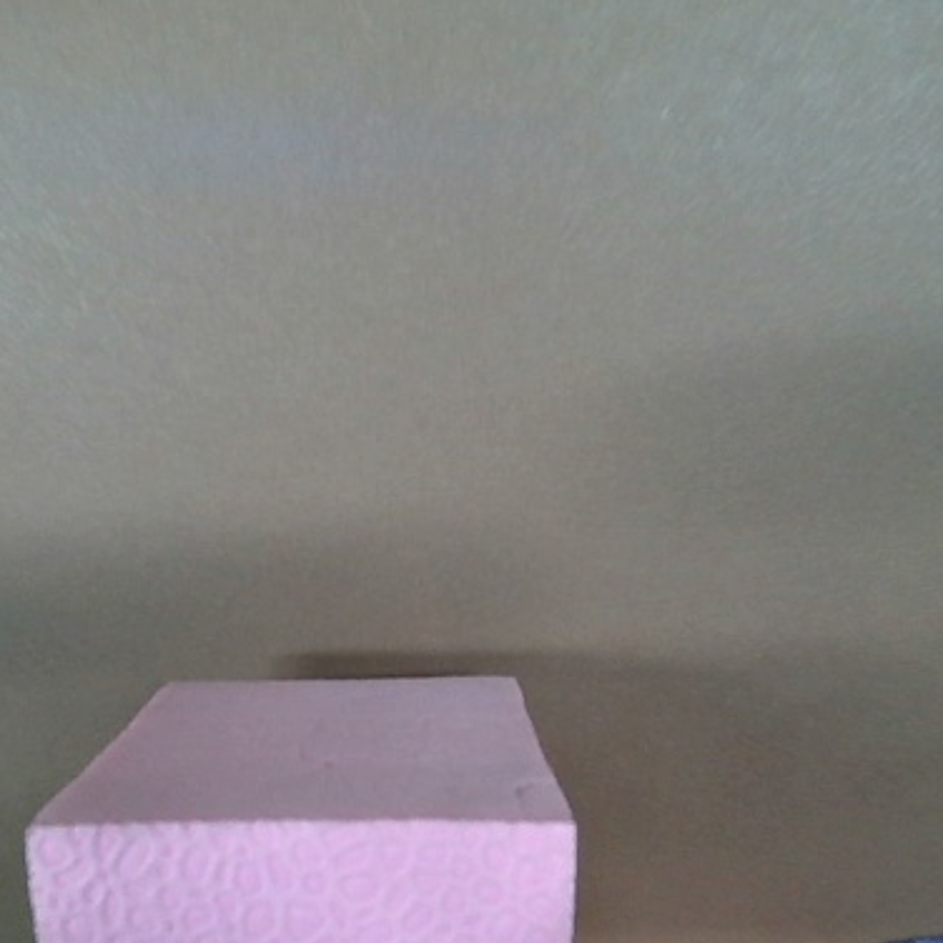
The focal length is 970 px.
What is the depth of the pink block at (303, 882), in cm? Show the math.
Physical span: about 6.0 cm
Edge pixels: (34, 908), (573, 857)
Apparent span = sqrt((573 - 34)^2 + (908 - 857)^2) = 541 px
Depth = focal length * physical span / apparent span = 970 * 6.0 / 541 = 10.8 cm
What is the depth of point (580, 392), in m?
0.175
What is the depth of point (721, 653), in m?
0.185
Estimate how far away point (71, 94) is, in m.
0.170
